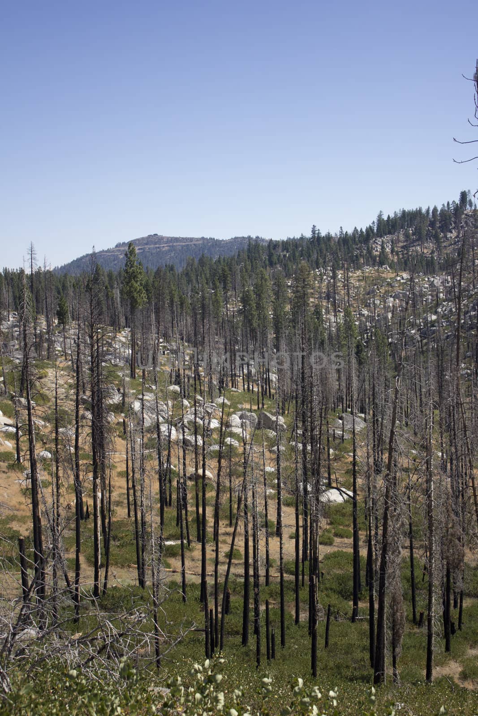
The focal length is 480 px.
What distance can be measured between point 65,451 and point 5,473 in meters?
17.4

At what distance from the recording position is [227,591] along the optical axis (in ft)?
86.3

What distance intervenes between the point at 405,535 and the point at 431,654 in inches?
621

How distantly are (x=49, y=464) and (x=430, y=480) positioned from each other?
99.0 feet

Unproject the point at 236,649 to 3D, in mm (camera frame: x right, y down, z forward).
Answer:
(-109, 14240, 23281)

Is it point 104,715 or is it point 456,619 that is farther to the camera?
point 456,619

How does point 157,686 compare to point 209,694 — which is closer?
point 209,694

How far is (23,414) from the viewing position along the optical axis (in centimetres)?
3988

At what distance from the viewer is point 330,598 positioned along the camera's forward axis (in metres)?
29.6

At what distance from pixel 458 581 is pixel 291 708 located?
73.8 ft

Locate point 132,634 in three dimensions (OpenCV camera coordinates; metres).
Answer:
(-1.75, 4.55, 7.84)

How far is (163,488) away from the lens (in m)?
38.0

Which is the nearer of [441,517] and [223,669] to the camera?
[223,669]

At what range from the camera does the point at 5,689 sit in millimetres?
6422

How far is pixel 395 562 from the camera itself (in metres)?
17.3

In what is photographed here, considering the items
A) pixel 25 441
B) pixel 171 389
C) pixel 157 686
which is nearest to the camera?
pixel 157 686

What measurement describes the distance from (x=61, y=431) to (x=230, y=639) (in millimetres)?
13854

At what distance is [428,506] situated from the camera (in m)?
18.1

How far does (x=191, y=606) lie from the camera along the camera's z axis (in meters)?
27.0

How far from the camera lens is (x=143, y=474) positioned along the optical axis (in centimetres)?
2877

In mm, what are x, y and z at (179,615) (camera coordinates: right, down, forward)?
(-3203, 13834, 25609)

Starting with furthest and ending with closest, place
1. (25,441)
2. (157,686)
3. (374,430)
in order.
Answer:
(25,441), (374,430), (157,686)

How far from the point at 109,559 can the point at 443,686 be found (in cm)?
1970
